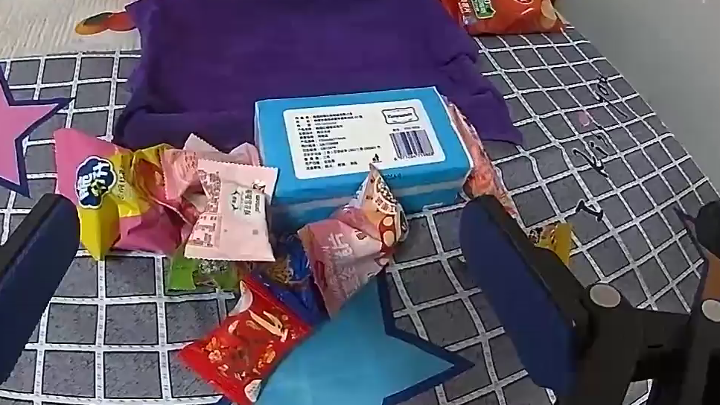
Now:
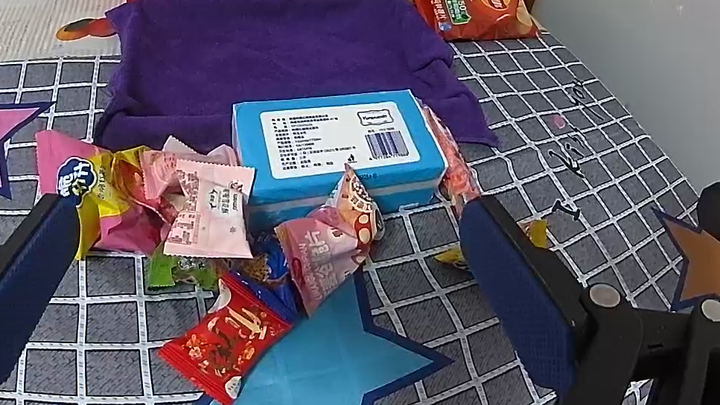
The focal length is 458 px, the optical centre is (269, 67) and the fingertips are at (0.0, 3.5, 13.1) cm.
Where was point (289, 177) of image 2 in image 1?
[312, 177]
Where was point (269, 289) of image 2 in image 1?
[291, 291]
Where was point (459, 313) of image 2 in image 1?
[482, 315]
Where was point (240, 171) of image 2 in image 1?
[262, 171]
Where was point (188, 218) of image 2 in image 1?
[210, 220]
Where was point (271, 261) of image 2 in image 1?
[293, 263]
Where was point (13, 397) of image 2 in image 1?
[30, 399]
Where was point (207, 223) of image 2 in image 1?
[229, 226]
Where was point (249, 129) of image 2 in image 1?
[272, 127]
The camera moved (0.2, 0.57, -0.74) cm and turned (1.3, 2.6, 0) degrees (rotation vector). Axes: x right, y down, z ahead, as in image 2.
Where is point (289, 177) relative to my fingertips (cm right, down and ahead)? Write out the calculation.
Match in image 1: (312, 177)
Lens distortion: small
Corrected for the turn = (312, 177) rotated by (-1.3, -2.6, 0) degrees = (291, 188)
Disparity in y = 188 - 177 = 11 px
Pixels from centre = 188 - 67 = 121 px
Depth = (focal length × move down - pixels from centre × move ahead) / disparity = (458 × 0.57 - 121 × (-0.74)) / 11 = (261.06 - (-89.54)) / 11 = 350.6 / 11 = 31.9 cm
Right of the camera ≈ 1.4 cm
Down from the camera ≈ 7.8 cm
Offset = (right, down, depth) - fingertips = (1.4, 7.8, 31.9) - (0.0, 3.5, 13.1) = (1.4, 4.3, 18.8) cm
Would closing now pinch that exact spot? no
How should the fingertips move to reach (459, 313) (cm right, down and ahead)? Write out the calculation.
Match in image 1: (482, 315)
Lens distortion: too large to triangulate
Depth ≈ 27.5 cm
Right of the camera ≈ 13.7 cm
Down from the camera ≈ 17.7 cm
Offset = (right, down, depth) - fingertips = (13.7, 17.7, 27.5) - (0.0, 3.5, 13.1) = (13.7, 14.2, 14.4) cm
Would closing now pinch that exact spot? no
